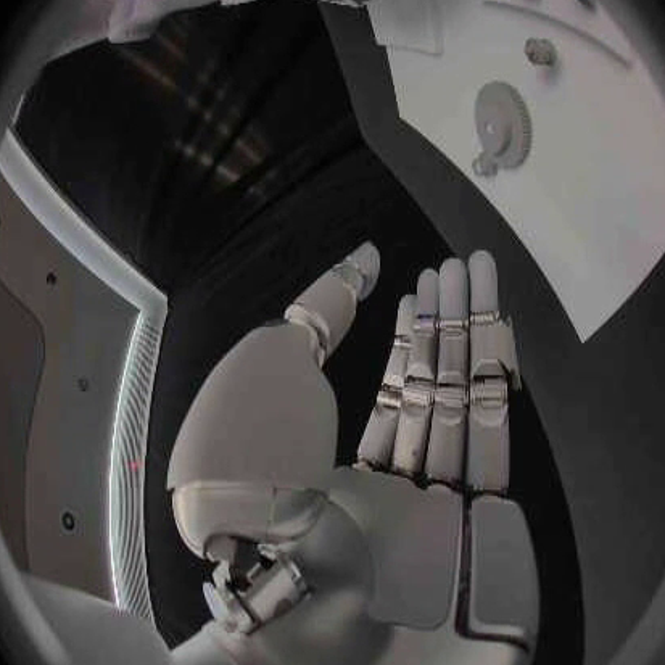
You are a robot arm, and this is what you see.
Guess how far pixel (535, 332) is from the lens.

~188 mm

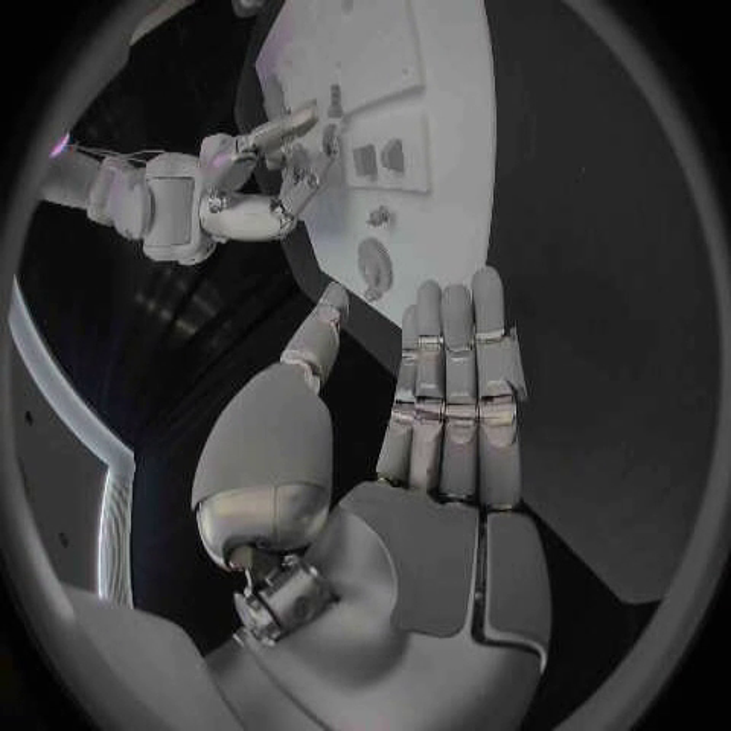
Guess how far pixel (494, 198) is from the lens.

~110 mm

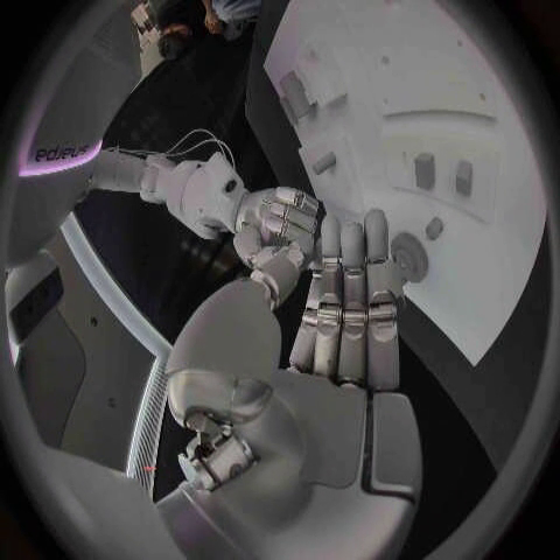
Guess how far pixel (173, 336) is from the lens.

~1659 mm

